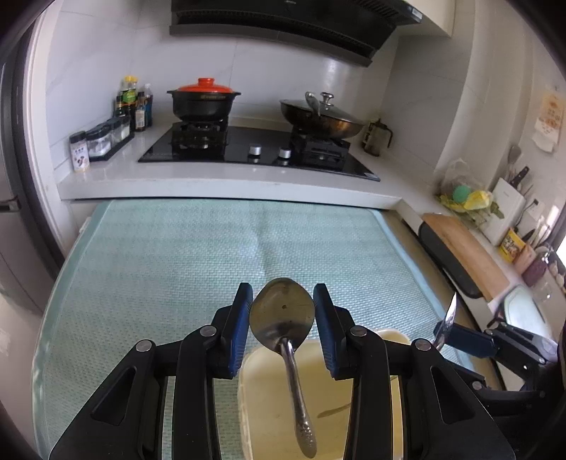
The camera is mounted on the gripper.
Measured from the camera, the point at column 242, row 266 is 373 millimeters away.
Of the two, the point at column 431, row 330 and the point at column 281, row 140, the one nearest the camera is the point at column 431, row 330.
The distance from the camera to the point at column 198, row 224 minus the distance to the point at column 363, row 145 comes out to -614 millimeters.
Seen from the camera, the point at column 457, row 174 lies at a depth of 635 millimeters.
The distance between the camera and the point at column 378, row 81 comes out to 863 millimeters.
